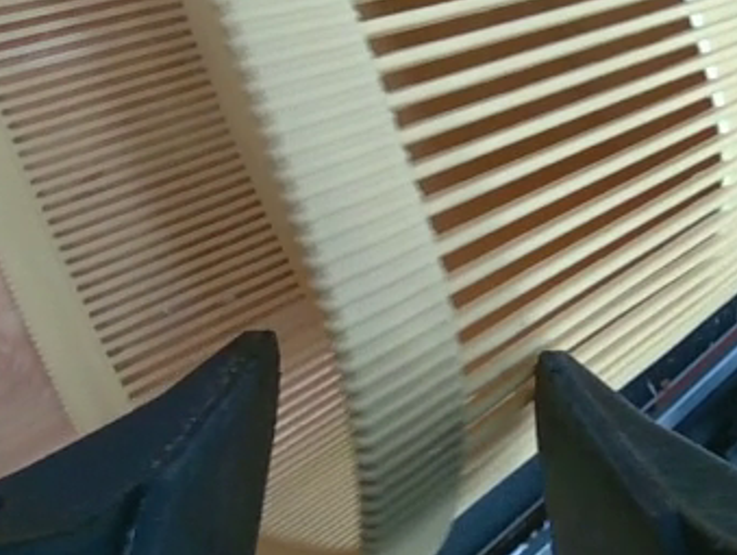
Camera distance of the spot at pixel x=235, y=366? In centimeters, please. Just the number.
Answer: 12.7
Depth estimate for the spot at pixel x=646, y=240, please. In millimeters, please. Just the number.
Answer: 160
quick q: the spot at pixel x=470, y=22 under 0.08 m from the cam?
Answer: No
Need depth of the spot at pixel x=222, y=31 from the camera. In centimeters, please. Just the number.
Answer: 11.2
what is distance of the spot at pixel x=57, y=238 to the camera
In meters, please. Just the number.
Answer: 0.239
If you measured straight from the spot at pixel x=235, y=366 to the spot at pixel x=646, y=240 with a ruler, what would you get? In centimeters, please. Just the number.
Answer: 8.2
